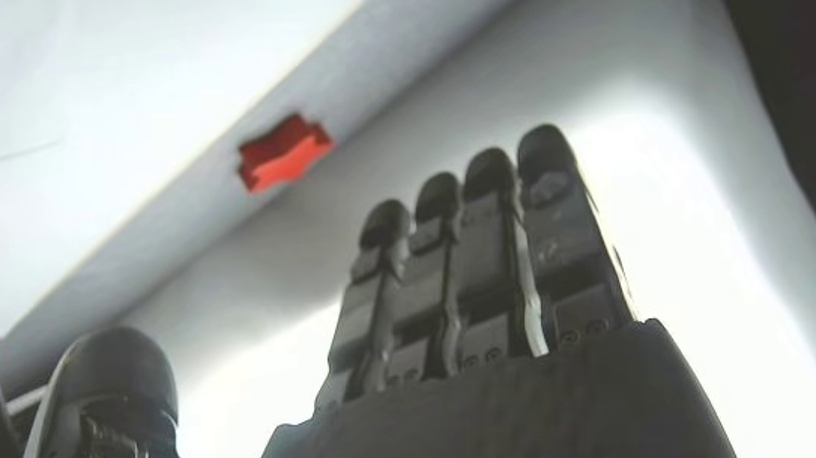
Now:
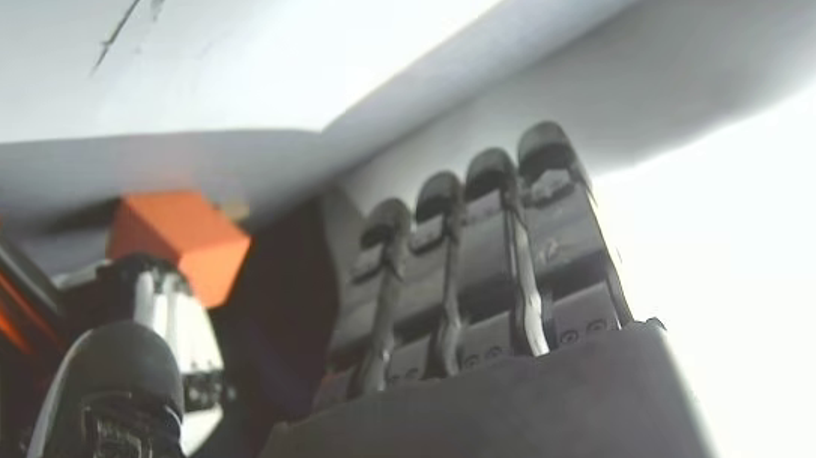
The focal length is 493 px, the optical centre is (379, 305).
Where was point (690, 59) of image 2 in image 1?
[339, 223]
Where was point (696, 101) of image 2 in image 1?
[352, 253]
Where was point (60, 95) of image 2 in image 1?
out of view
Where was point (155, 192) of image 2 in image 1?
out of view
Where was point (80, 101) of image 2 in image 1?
out of view
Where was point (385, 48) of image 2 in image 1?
[22, 277]
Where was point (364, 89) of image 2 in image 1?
[32, 299]
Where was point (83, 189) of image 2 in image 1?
out of view
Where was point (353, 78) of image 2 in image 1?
[7, 299]
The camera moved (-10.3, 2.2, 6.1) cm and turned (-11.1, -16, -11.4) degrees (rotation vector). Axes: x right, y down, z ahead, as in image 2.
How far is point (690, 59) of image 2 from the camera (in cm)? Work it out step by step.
In image 1: (339, 223)
Lens distortion: small
Without the rotation = (339, 223) rotated by (11.1, 16, 11.4) degrees = (508, 125)
Shift in x = 508 − 690 = -182 px
Pixels from centre = 508 − 379 = 129 px
Depth = (focal length × move right − pixels from centre × move ahead) / shift = (493 × (-10.3) − 129 × 6.1) / (-182) = (-5077.9 − 786.9) / (-182) = -5864.8 / (-182) = 32.2 cm
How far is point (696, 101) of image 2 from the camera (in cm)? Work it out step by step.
In image 1: (352, 253)
Lens distortion: small
Without the rotation = (352, 253) rotated by (11.1, 16, 11.4) degrees = (515, 160)
Shift in x = 515 − 696 = -181 px
Pixels from centre = 515 − 379 = 136 px
Depth = (focal length × move right − pixels from centre × move ahead) / shift = (493 × (-10.3) − 136 × 6.1) / (-181) = (-5077.9 − 829.6) / (-181) = -5907.5 / (-181) = 32.6 cm
